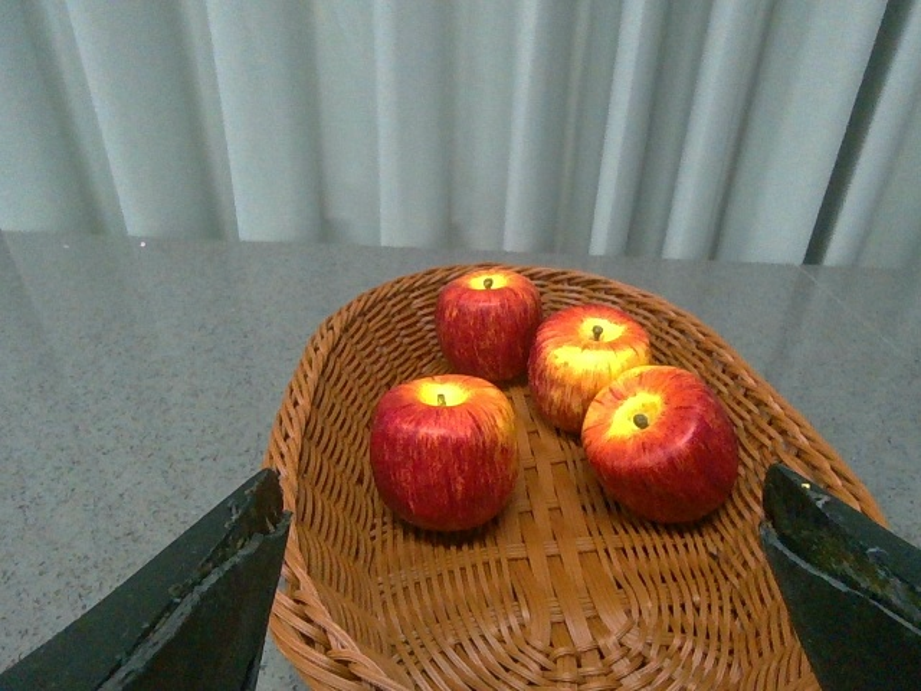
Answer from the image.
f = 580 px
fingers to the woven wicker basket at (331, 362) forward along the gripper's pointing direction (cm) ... 19.8
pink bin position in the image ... not found
